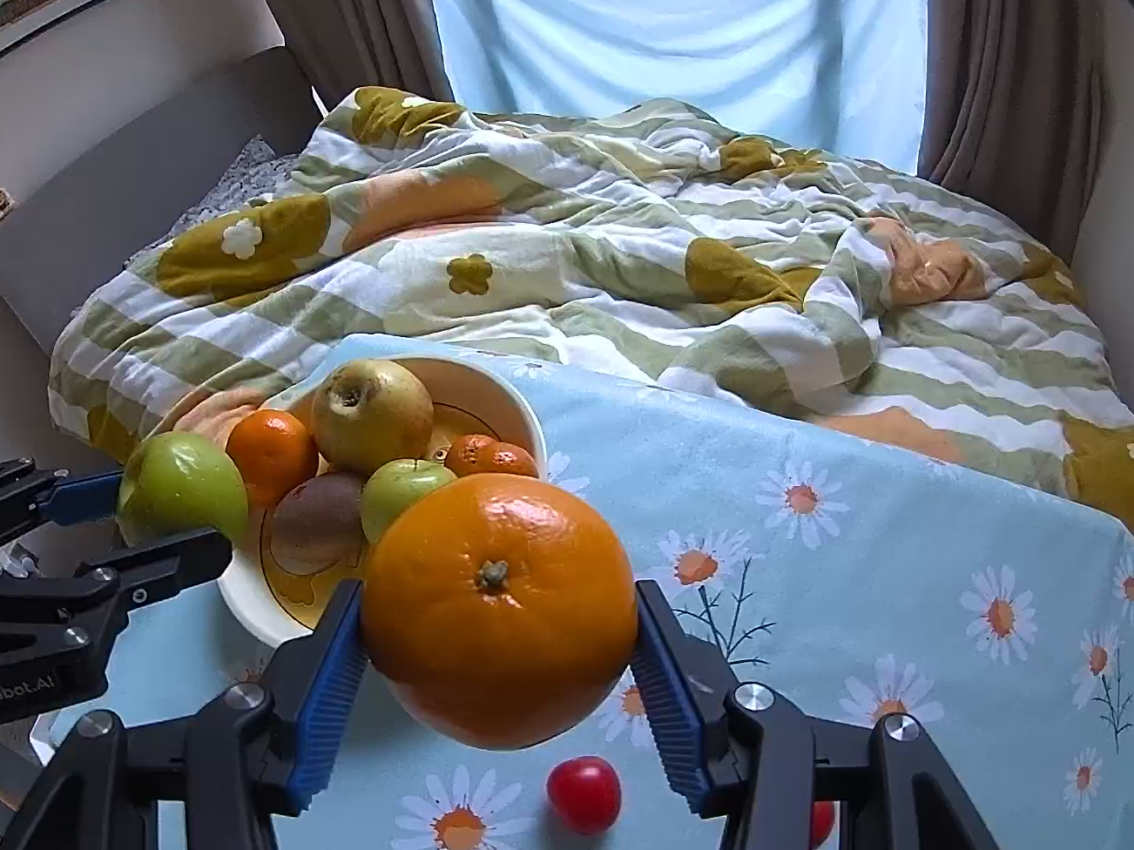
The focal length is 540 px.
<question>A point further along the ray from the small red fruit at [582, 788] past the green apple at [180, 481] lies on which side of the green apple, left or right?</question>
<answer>left</answer>
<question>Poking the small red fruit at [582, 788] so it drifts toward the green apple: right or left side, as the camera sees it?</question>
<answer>right</answer>
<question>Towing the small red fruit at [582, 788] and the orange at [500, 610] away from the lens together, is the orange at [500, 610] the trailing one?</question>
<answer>yes</answer>
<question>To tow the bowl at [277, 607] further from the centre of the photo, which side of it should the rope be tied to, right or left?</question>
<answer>left</answer>
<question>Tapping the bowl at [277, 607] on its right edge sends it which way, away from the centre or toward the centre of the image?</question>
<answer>away from the centre</answer>
